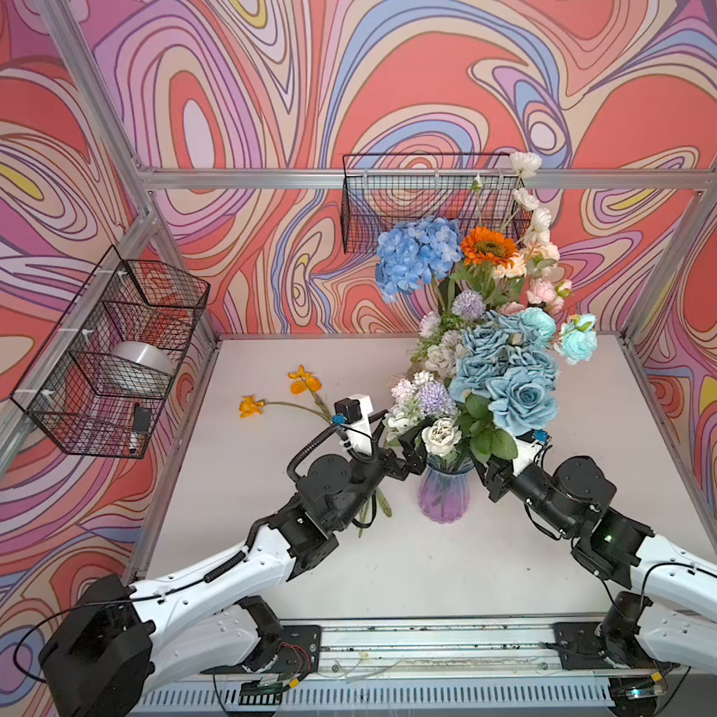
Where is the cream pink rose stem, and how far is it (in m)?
(542, 259), 0.855 m
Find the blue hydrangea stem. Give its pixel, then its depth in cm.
(407, 257), 72.6 cm
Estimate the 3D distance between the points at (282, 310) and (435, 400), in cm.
68.9
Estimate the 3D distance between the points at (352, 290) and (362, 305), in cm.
6.3
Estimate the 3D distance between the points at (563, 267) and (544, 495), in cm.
72.1
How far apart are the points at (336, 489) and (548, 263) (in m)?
0.59
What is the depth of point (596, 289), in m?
1.18
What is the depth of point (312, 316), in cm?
123.5
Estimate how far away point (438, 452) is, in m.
0.68
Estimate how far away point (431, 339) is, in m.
0.87
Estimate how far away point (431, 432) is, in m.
0.67
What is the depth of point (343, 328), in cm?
127.0
